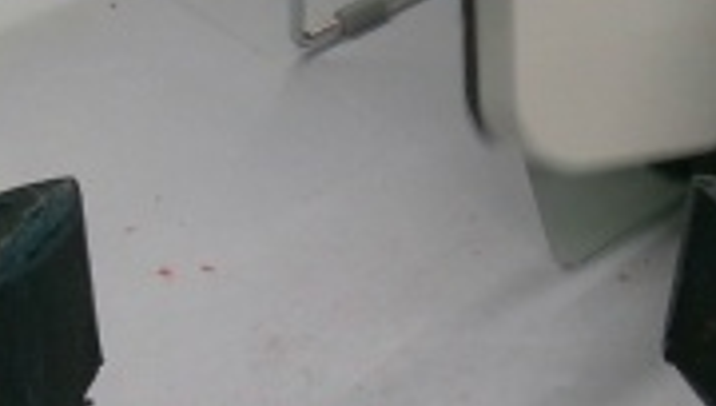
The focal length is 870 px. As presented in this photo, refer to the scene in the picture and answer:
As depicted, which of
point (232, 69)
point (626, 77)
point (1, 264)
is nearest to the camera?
point (1, 264)

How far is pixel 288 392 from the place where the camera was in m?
0.201

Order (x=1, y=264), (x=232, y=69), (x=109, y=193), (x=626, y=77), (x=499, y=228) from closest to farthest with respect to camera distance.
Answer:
(x=1, y=264) < (x=626, y=77) < (x=499, y=228) < (x=109, y=193) < (x=232, y=69)

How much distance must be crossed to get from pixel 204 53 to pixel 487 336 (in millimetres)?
169

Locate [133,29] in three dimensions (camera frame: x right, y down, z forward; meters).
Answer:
(-0.088, -0.067, 0.343)

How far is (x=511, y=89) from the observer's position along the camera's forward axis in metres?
0.170

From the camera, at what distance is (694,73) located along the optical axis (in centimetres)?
18.7

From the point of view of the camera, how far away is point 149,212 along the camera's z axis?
25.7 centimetres

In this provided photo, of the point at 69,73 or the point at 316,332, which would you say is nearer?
the point at 316,332

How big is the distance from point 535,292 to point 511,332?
0.047ft

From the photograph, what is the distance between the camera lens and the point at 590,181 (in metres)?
0.215

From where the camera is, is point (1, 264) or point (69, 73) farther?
point (69, 73)

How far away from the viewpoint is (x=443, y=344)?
20.6 cm

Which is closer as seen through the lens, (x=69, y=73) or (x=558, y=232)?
(x=558, y=232)

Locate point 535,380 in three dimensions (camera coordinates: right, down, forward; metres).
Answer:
(0.040, 0.041, 0.195)

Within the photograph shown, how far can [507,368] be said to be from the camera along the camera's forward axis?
0.199 meters

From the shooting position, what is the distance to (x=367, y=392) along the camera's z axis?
198 millimetres

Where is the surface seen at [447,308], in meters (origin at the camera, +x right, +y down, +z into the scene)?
(0.022, 0.027, 0.215)

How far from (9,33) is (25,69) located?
0.107 feet

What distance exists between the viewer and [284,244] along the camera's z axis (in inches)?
9.44

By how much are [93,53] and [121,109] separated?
4.3cm

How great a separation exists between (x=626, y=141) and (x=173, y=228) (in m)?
0.131
